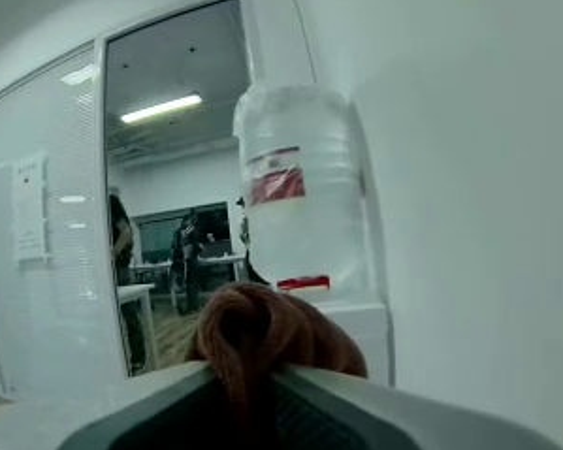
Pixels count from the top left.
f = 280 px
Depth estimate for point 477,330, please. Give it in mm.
230 mm.

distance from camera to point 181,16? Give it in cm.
136.9 cm.

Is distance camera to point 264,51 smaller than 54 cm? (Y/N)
N.

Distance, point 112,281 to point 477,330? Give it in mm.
1534 mm.

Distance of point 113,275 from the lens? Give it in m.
1.334 m.

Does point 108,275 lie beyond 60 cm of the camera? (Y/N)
Y.

